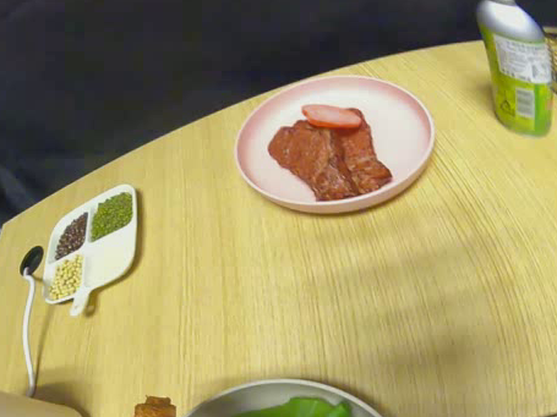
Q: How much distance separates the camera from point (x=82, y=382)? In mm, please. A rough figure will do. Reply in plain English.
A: Point (x=82, y=382) sits about 346 mm away.
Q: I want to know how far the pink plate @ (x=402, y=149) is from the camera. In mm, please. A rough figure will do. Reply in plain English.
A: The pink plate @ (x=402, y=149) sits about 386 mm away.
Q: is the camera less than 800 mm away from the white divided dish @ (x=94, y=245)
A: yes
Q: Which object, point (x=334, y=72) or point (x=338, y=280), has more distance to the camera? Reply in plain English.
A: Point (x=334, y=72) is more distant.
